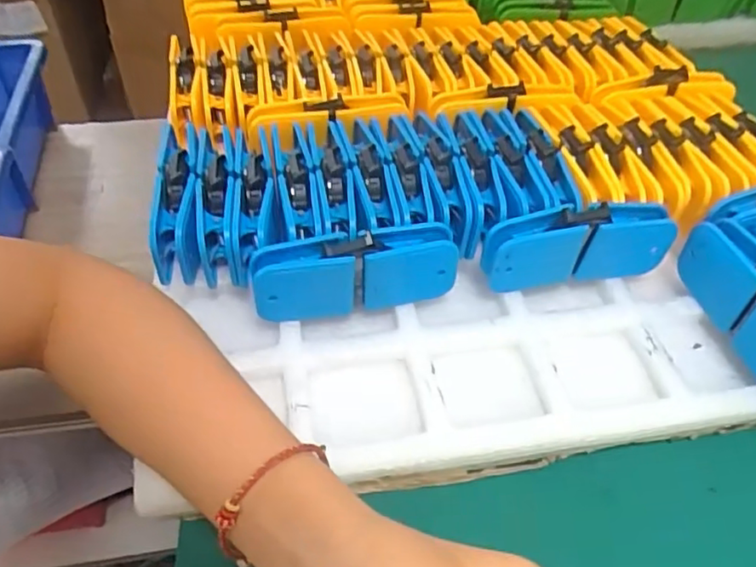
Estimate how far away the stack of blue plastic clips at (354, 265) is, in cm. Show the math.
Endpoints: (251, 289), (458, 254)
True size ~ 12.0 cm
Size in pixels = sqrt((458 - 251)**2 + (289 - 254)**2) = 210 px
Focal length ~ 610 px
Distance from the camera = focal length * true size / size in pixels = 610 * 12.0 / 210 = 34.9 cm
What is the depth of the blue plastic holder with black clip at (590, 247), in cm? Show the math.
Endpoints: (480, 258), (676, 232)
True size ~ 12.1 cm
Size in pixels = sqrt((676 - 480)**2 + (258 - 232)**2) = 198 px
Distance from the camera = focal length * true size / size in pixels = 610 * 12.1 / 198 = 37.3 cm
